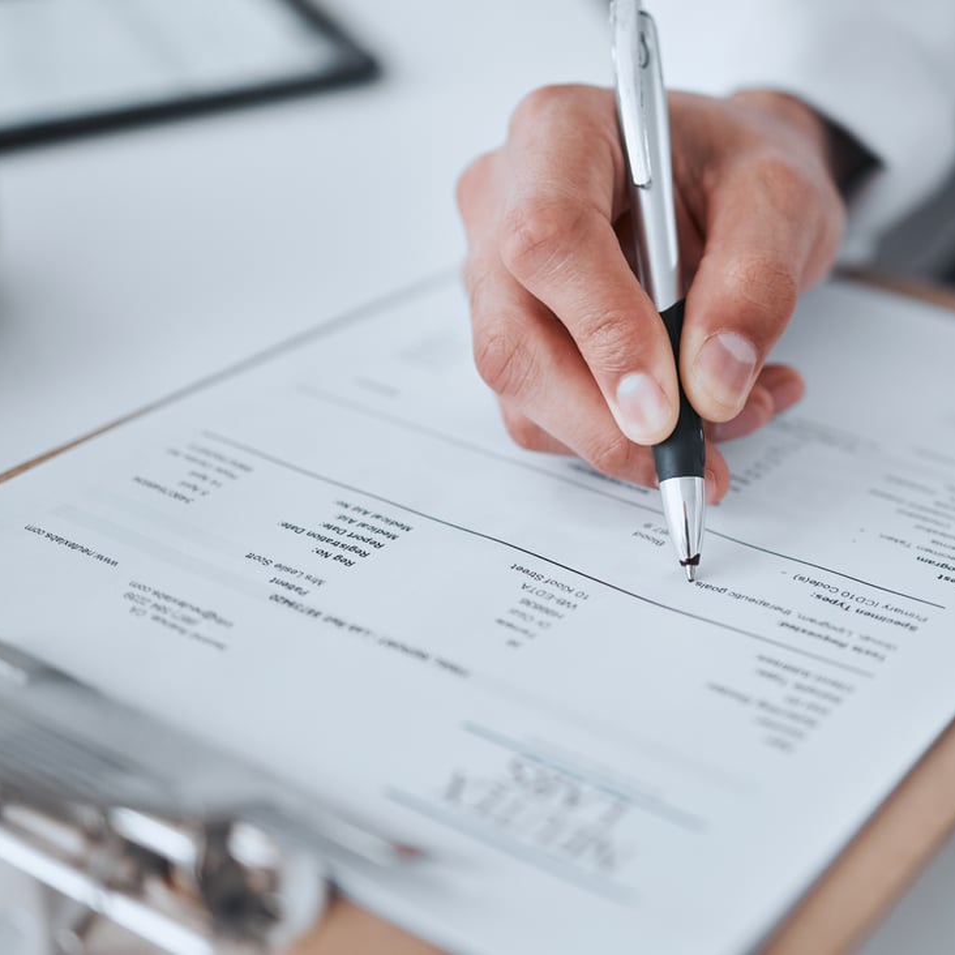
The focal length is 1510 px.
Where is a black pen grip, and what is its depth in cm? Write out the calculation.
Pixel: (688, 423)
Edge pixels: (677, 300), (682, 475)
Size in the image = sqrt((682 - 677)^2 + (475 - 300)^2) = 175 px
Actual size: about 4.0 cm
Distance from the camera = focal length * actual size / size in the image = 1510 * 4.0 / 175 = 34.5 cm
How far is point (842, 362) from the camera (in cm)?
44.2
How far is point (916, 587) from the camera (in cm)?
34.5
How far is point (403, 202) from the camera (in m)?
0.531
